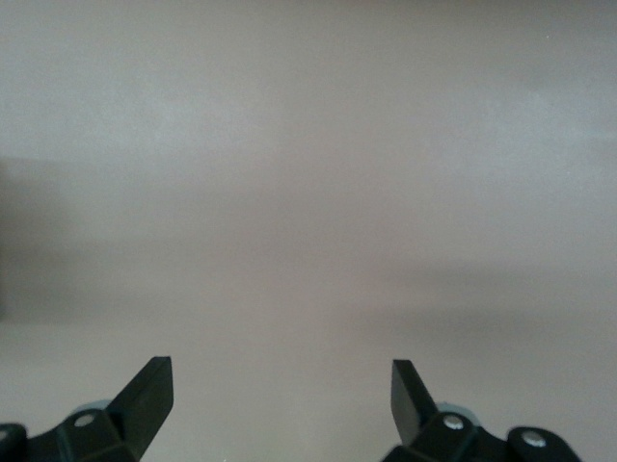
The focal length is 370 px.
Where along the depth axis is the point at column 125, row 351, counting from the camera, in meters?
Approximately 0.595 m

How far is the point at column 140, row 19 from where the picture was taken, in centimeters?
Approximately 52.2 cm

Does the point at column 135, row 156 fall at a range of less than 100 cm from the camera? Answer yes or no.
Yes

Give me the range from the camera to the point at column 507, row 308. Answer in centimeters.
Approximately 57.9 cm

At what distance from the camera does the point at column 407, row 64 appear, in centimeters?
Approximately 52.8 cm

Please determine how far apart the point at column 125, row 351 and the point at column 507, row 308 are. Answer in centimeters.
Approximately 61.0 cm

